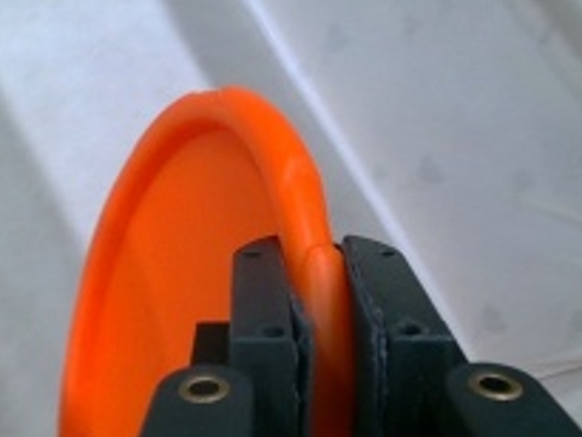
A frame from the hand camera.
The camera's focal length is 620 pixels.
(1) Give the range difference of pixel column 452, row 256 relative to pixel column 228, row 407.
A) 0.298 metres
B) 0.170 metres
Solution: A
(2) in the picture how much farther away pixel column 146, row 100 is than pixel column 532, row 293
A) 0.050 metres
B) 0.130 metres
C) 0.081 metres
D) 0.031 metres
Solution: A
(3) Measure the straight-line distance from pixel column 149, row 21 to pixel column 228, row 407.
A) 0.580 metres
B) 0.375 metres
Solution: B
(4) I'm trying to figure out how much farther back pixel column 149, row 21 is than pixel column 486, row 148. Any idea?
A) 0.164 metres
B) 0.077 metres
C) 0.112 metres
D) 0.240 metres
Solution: B
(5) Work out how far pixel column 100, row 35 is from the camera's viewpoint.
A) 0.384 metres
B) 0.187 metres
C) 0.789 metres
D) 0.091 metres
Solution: A
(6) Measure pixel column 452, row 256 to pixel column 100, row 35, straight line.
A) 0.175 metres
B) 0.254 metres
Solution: B
